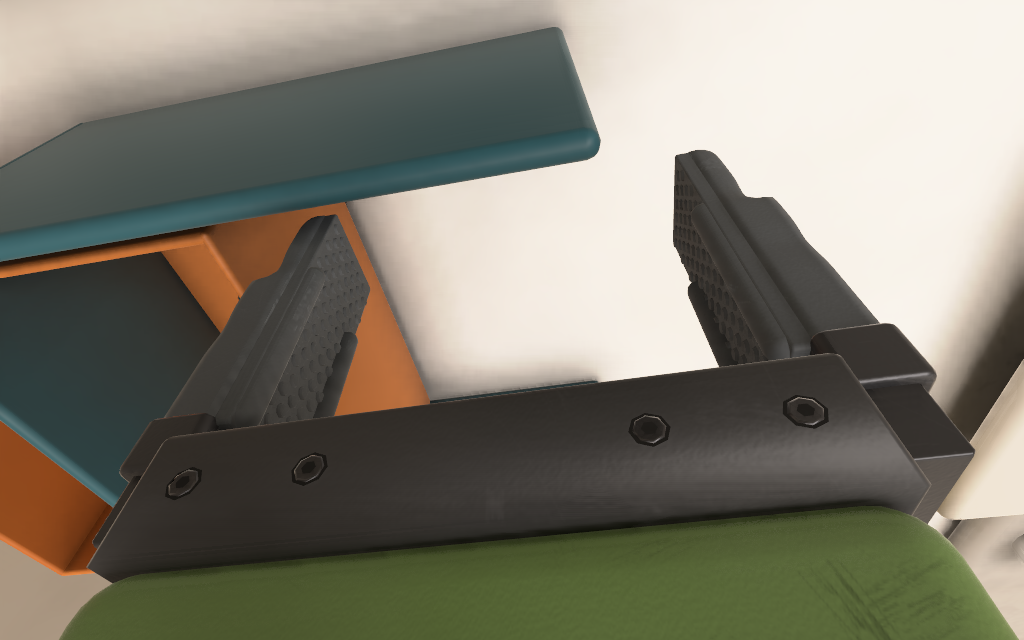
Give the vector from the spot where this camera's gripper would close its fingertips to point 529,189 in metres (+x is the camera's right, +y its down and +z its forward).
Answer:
(0.010, -0.038, 0.105)

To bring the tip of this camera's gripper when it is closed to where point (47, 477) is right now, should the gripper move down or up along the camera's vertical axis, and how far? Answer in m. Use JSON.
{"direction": "down", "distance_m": 0.116}

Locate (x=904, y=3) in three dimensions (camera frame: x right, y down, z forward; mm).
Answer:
(157, -126, 205)

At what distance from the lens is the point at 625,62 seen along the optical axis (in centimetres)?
21.9

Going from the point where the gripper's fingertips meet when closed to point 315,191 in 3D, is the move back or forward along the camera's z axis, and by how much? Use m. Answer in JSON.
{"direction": "back", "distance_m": 0.023}

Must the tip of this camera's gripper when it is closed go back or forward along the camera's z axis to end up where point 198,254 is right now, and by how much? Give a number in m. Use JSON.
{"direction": "forward", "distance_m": 0.115}

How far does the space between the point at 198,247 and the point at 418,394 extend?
0.145 meters

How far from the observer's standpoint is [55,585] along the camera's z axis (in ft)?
3.740

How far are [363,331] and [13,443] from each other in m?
0.206

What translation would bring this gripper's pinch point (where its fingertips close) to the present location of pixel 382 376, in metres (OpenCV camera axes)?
(-0.066, 0.057, 0.117)

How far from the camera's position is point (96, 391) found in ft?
0.717

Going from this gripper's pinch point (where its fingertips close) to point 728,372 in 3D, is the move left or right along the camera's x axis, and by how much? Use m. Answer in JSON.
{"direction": "right", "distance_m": 0.029}

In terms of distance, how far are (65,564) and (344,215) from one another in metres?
0.262

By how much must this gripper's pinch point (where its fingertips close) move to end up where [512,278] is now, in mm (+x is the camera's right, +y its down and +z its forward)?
(1, 4, 141)

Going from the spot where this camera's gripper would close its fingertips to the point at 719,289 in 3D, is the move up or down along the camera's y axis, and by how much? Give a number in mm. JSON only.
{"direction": "down", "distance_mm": 20}

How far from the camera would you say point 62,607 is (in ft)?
3.596

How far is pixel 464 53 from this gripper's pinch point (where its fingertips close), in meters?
0.092

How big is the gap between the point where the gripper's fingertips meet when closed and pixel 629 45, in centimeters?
11.9

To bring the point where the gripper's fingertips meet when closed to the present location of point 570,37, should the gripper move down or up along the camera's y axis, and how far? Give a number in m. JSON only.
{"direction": "up", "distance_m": 0.090}

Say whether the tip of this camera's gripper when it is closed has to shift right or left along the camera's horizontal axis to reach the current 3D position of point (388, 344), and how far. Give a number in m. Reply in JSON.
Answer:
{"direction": "left", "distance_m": 0.067}
